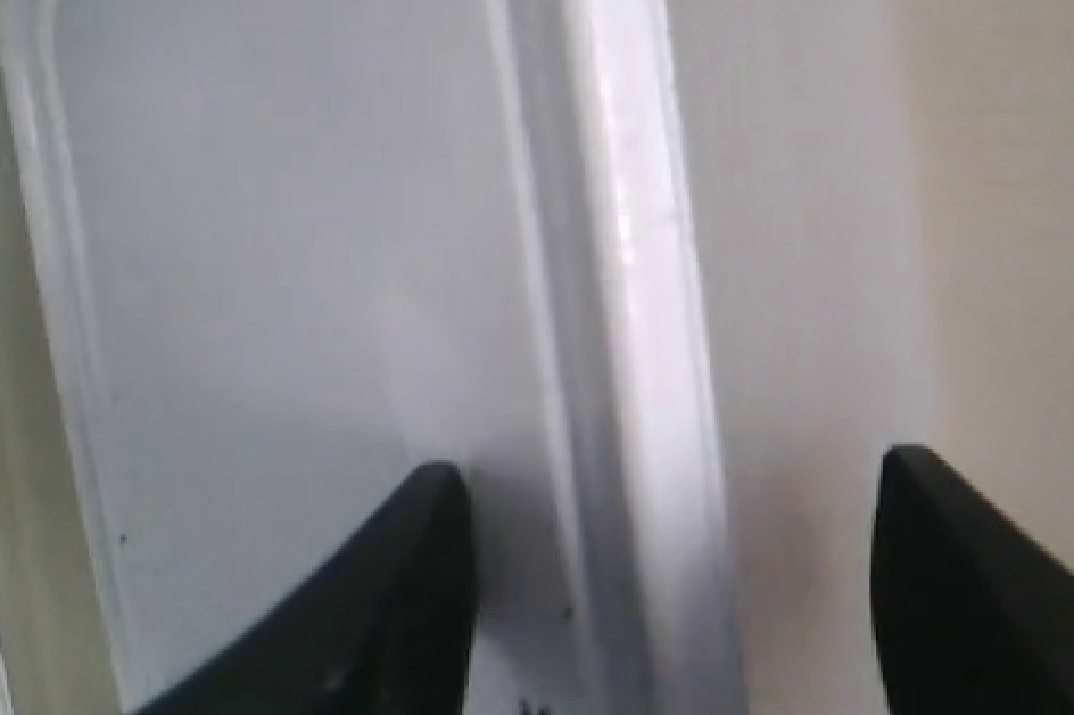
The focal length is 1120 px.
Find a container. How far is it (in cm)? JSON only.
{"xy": [458, 112], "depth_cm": 11.2}
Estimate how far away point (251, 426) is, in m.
0.150
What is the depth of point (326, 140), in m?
0.128
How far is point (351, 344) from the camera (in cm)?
13.2
